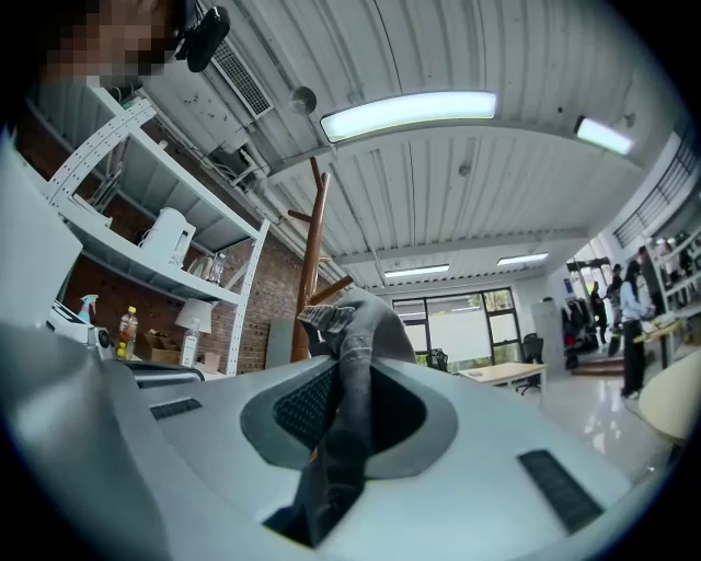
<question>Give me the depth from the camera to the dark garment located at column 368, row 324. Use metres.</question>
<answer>The camera is 0.10 m from the dark garment located at column 368, row 324.</answer>
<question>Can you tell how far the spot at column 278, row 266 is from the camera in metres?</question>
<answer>Around 2.02 m.</answer>
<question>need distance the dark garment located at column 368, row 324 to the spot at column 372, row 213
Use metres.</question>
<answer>About 2.25 m, straight-line.</answer>
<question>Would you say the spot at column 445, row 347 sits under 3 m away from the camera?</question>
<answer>no</answer>
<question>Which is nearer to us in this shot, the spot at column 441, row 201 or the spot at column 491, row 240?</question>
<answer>Pretty sure it's the spot at column 441, row 201.</answer>
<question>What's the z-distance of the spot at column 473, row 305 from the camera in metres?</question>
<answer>Looks like 3.85 m.</answer>
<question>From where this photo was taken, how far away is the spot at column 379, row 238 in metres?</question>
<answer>Looks like 2.65 m.</answer>
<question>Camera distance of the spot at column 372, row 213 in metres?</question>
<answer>2.15 m.</answer>
